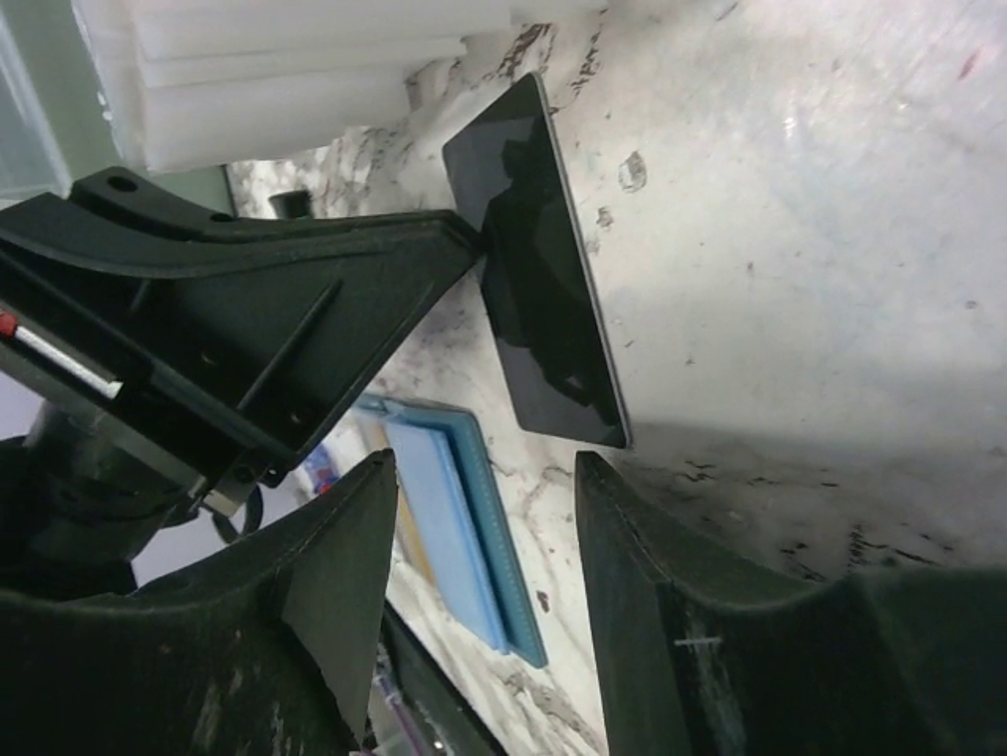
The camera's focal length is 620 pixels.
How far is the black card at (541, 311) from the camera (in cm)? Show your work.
Physical span ≈ 8.5 cm
Edge pixels: (489, 108), (574, 439)
Span in pixels = √((574 - 489)² + (439 - 108)²) = 342 px
Distance from the camera = focal length × physical span / span in pixels = 620 × 8.5 / 342 = 15.4 cm
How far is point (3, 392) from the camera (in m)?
0.680
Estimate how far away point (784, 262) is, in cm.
9.4
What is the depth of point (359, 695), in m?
0.110
